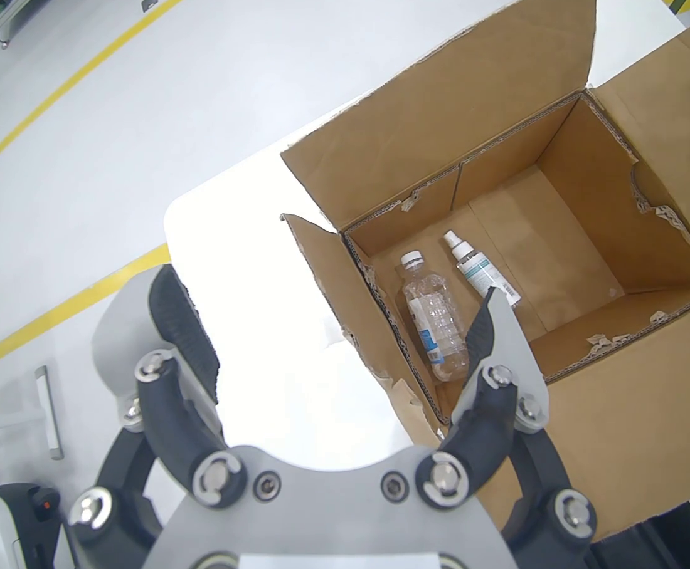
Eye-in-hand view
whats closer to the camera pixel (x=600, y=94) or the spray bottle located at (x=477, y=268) Looks like pixel (x=600, y=94).
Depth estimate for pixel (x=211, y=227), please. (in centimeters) Maybe 57.9 cm.
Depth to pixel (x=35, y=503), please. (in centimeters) 121.9 cm.
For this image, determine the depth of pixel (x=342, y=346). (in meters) Around 0.492 m.
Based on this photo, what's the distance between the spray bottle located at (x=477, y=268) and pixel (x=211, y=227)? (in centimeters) They're about 48.5 cm apart.
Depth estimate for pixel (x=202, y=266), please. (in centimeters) It's 57.4 cm away.
